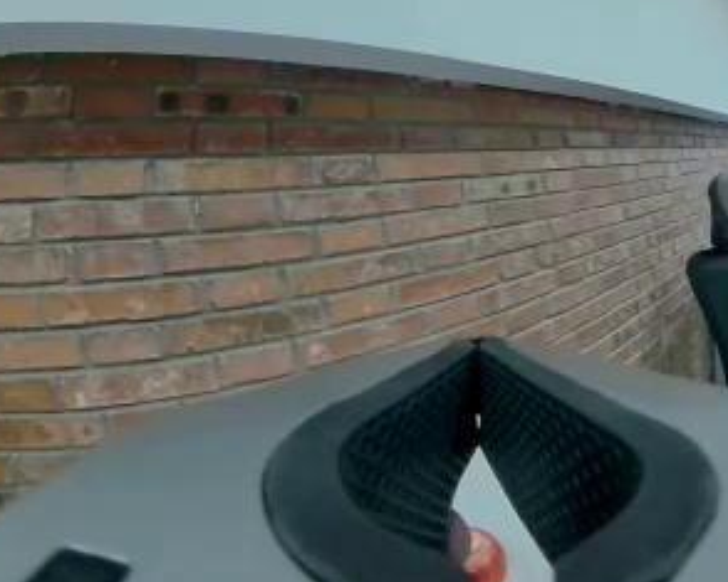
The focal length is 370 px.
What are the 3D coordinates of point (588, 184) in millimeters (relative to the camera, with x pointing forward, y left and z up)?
(841, -590, 259)

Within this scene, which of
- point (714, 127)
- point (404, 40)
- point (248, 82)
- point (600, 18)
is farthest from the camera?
point (714, 127)

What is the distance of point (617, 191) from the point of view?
895 millimetres

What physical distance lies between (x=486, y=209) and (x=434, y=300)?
220 mm

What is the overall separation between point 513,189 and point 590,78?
33.3 centimetres

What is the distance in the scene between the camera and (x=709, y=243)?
116.6 cm

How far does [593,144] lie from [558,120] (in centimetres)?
15.9

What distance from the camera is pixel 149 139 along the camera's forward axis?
0.514 metres

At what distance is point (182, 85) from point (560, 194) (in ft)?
2.722

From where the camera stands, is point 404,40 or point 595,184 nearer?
point 404,40

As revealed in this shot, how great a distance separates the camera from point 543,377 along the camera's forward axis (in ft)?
0.288

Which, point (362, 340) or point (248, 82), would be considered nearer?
point (248, 82)

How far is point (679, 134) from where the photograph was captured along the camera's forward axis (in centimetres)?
105.9

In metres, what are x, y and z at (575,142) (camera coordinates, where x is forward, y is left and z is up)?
(0.815, -0.552, 0.373)

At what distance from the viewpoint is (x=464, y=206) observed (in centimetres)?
70.8

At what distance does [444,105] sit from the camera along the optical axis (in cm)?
66.8

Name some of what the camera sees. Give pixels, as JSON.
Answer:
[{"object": "apple", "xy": [476, 553]}]

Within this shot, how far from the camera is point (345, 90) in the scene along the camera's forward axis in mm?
600
